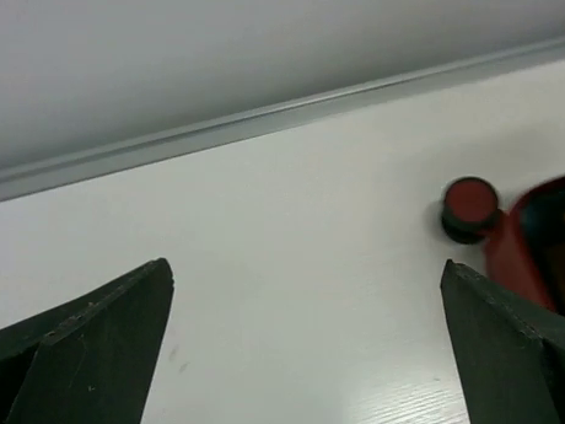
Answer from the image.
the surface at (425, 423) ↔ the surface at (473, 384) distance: 33.4 cm.
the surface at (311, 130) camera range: 56.0 cm.
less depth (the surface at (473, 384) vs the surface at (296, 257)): The surface at (473, 384).
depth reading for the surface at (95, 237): 52.0 cm.
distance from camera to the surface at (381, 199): 51.0 cm.
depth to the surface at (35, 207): 54.5 cm.
